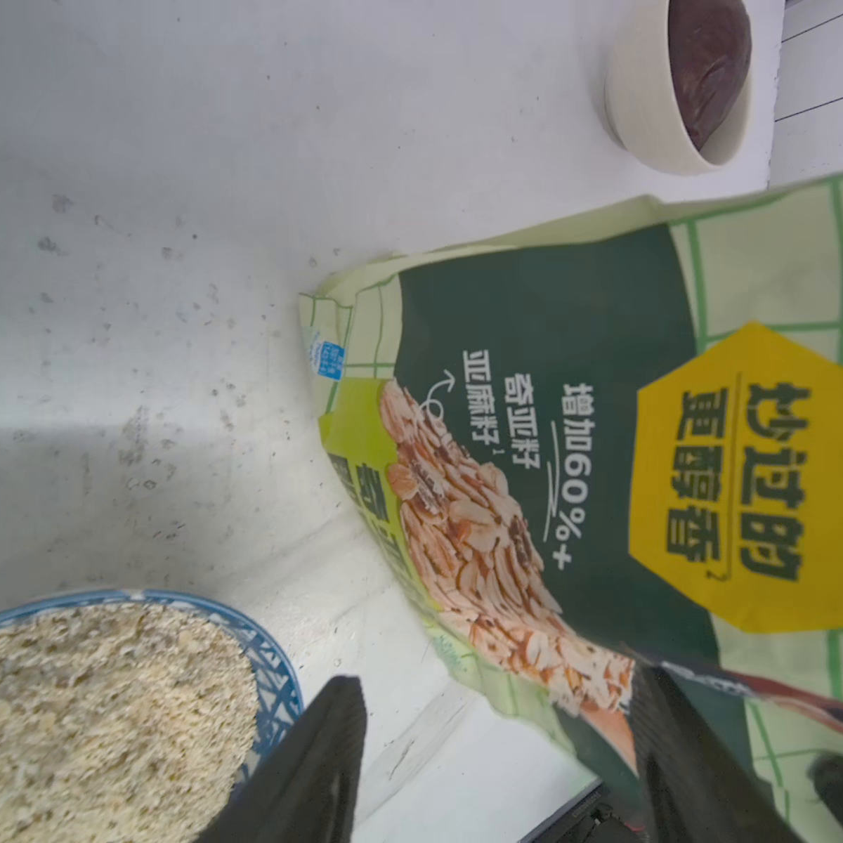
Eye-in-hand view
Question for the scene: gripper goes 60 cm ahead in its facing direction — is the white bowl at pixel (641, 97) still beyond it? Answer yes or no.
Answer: no
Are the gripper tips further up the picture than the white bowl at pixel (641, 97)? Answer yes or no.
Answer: no
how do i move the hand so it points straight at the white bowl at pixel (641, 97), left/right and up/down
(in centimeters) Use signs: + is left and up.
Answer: -9.3, 12.1
